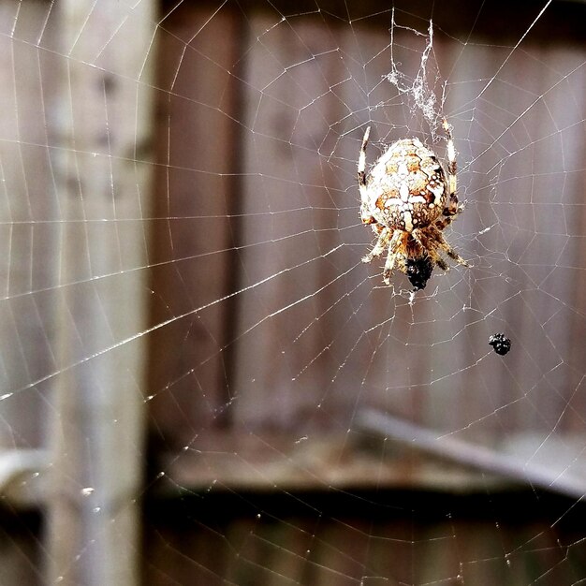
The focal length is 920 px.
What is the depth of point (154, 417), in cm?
10.5
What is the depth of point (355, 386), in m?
0.111
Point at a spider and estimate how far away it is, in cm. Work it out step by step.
Position in the image: (410, 207)
Edge pixels: (406, 139), (416, 289)
Size in pixels = sqrt((416 - 406)^2 + (289 - 139)^2) = 150 px
True size ≈ 2.0 cm
Depth = focal length * true size / size in pixels = 920 * 2.0 / 150 = 12.3 cm
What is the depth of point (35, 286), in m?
0.102
